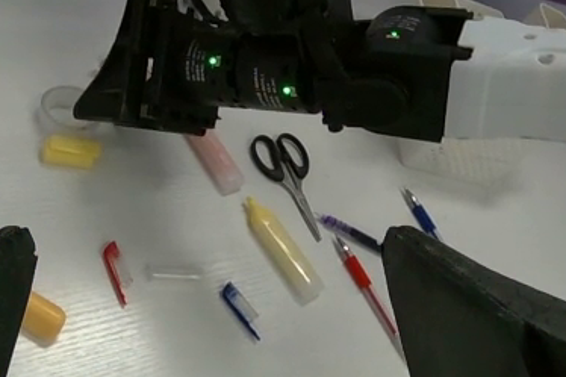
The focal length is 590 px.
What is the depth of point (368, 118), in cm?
34.6
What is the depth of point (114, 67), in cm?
43.9
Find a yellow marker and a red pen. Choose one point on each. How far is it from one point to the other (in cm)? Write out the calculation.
Yellow marker: at (267, 227), depth ~ 50.4 cm
Red pen: at (348, 258), depth ~ 52.7 cm
Gap in the image plane ~ 8.0 cm
Depth gap = 52.7 - 50.4 = 2.3 cm
Distance = sqrt(gap in the image plane**2 + depth gap**2) = sqrt(8.0**2 + 2.3**2) = 8.3 cm
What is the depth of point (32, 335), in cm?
38.9
